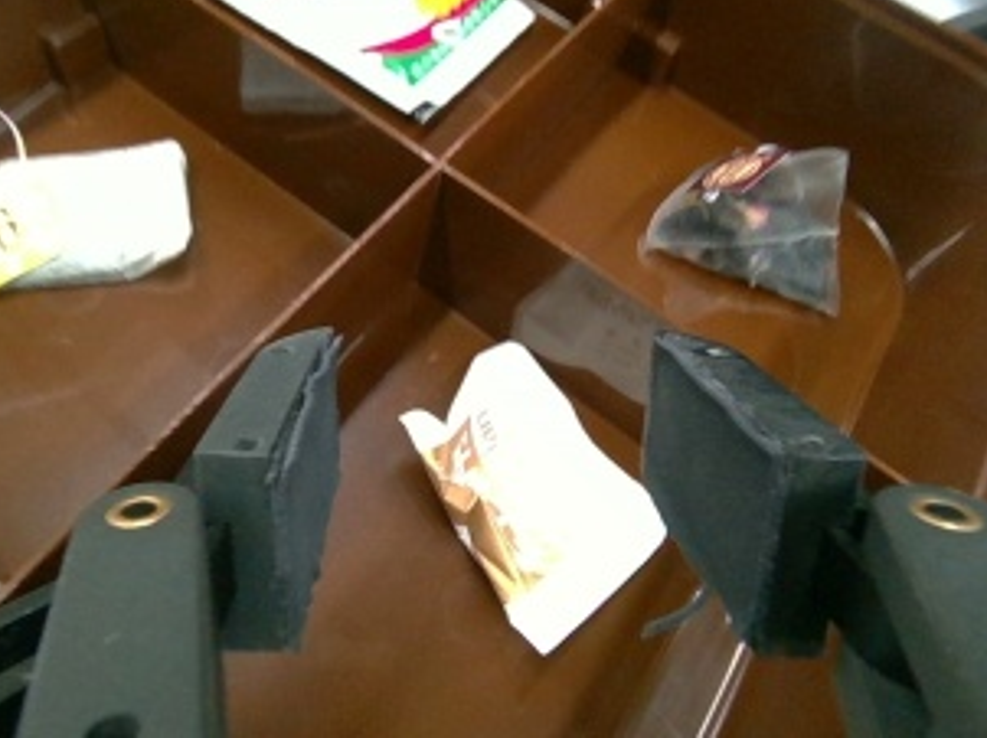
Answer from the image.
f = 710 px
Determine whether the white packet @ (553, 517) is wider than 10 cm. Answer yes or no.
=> no
